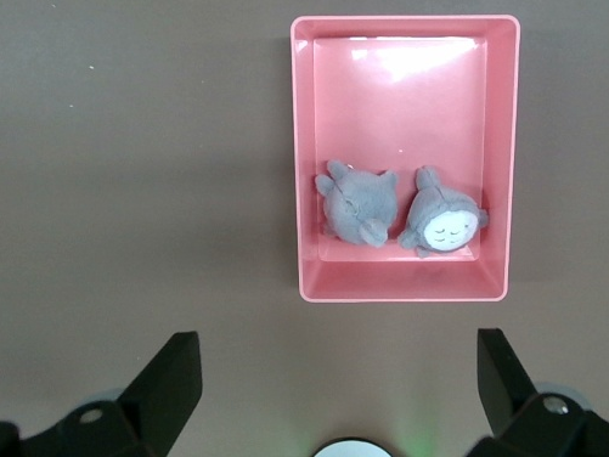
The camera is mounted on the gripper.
- the grey plush toy at (x=360, y=198) forward offset from fingertips along the tool axis: 15.6 inches
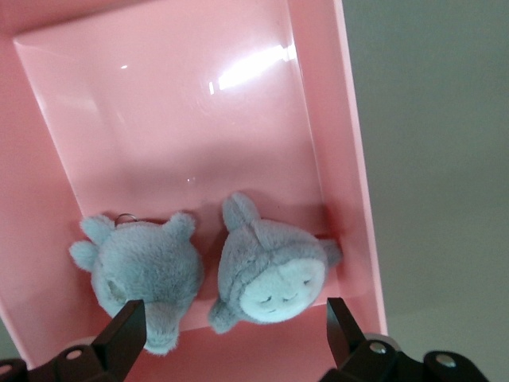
- the plush toy at (x=274, y=266) forward offset from fingertips along the tool axis: 2.3 inches
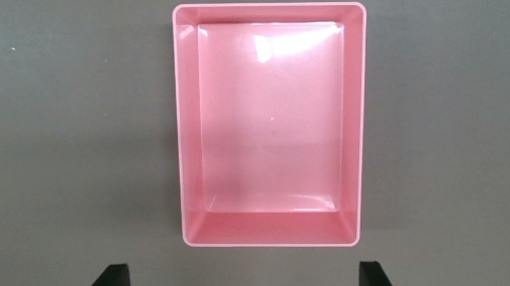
- the pink bin at (x=269, y=75) forward offset from fingertips along the tool axis: 17.3 inches
